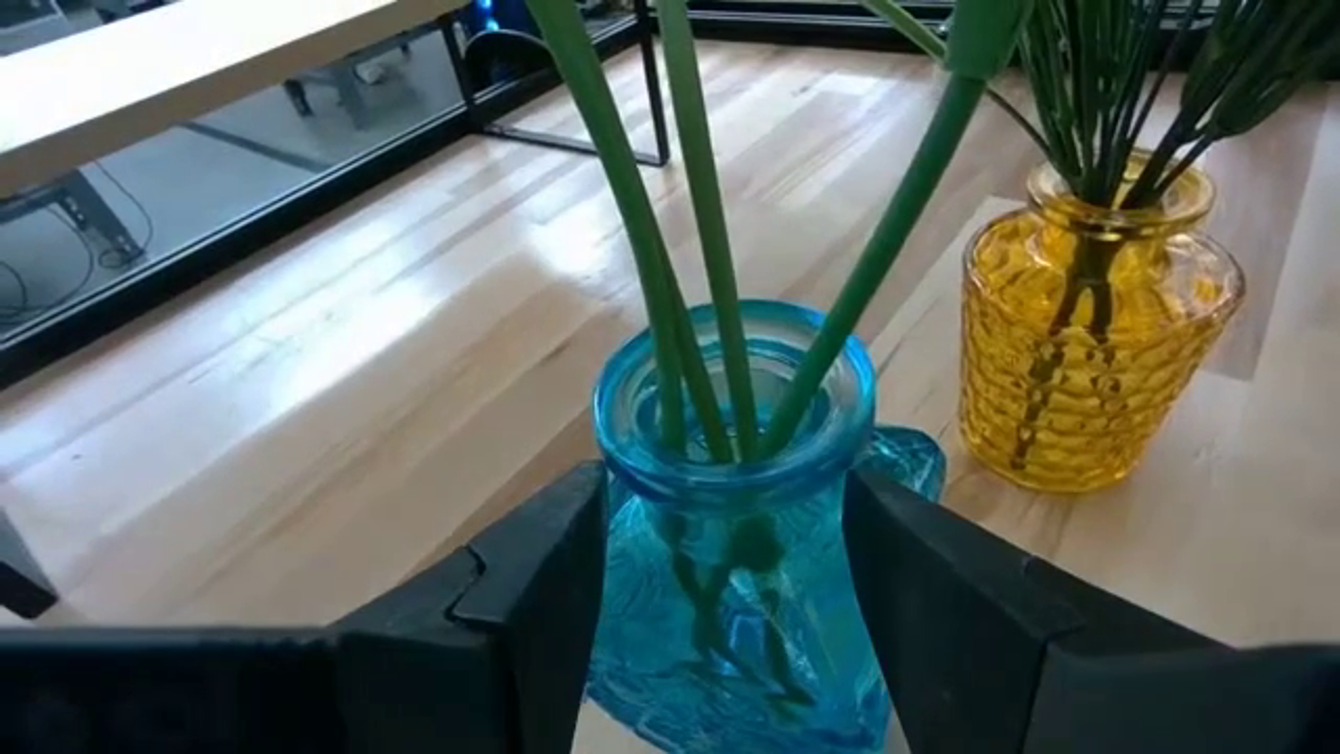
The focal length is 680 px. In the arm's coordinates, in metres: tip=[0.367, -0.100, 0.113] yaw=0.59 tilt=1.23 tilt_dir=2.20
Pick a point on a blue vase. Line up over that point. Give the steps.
Blue vase: pixel (733, 658)
Spot straight below the gripper: (737, 500)
Error right in the picture ≈ -0.003 m
Error up in the picture ≈ -0.012 m
Picture right, in the arm's axes = (cos(yaw), sin(yaw)) = (cos(0.59), sin(0.59)) = (0.831, 0.556)
Picture up, in the arm's axes = (-sin(yaw), cos(yaw)) = (-0.556, 0.831)
Move = error right × picture right + error up × picture up = -0.003 × (0.831, 0.556) + (-0.012) × (-0.556, 0.831) = (0.004, -0.012) m
Target = tip + move = (0.367, -0.100) + (0.004, -0.012) = (0.371, -0.112) m
Distance to move = √(0.004² + (-0.012)²) = 0.013 m
Lined up already (within 0.02 m)? 0.013 < 0.02, so yes
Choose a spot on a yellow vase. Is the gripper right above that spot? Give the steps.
Yellow vase: pixel (1104, 292)
Spot straight below the gripper: (737, 500)
Error right in the picture ≈ 0.106 m
Error up in the picture ≈ 0.089 m
Picture right, in the arm's axes = (cos(yaw), sin(yaw)) = (cos(0.59), sin(0.59)) = (0.831, 0.556)
Picture up, in the arm's axes = (-sin(yaw), cos(yaw)) = (-0.556, 0.831)
Move = error right × picture right + error up × picture up = 0.106 × (0.831, 0.556) + 0.089 × (-0.556, 0.831) = (0.039, 0.133) m
Target = tip + move = (0.367, -0.100) + (0.039, 0.133) = (0.406, 0.033) m
Distance to move = √(0.039² + 0.133²) = 0.139 m
Lined up (within 0.02 m)? 0.139 ≥ 0.02, so no
